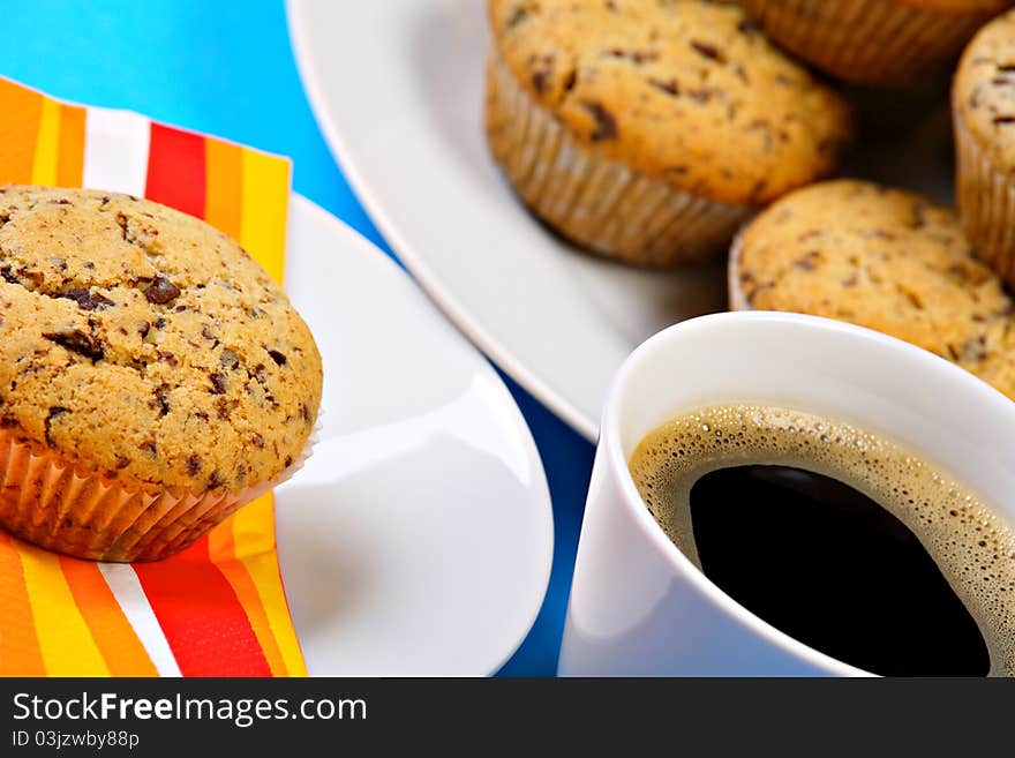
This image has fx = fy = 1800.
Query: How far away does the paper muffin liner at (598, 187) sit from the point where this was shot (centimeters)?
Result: Depth: 40.2 centimeters.
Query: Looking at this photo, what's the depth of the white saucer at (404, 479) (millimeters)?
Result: Around 316 millimeters.
